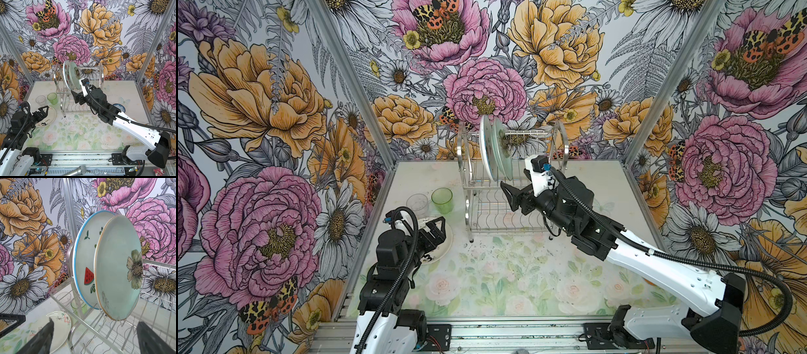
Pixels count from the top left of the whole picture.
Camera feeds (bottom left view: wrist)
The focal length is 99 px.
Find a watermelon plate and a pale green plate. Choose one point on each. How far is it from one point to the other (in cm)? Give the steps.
Watermelon plate: at (85, 263), depth ≈ 18.2 cm
Pale green plate: at (116, 269), depth ≈ 21.0 cm
Difference in the image plane ≈ 6.3 cm
Depth difference = 21.0 − 18.2 = 2.8 cm
Straight-line distance = √(difference in the image plane² + depth difference²) = √(6.3² + 2.8²) = 6.9 cm
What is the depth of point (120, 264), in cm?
22.2
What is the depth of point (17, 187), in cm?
46.4
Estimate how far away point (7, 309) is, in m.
0.560
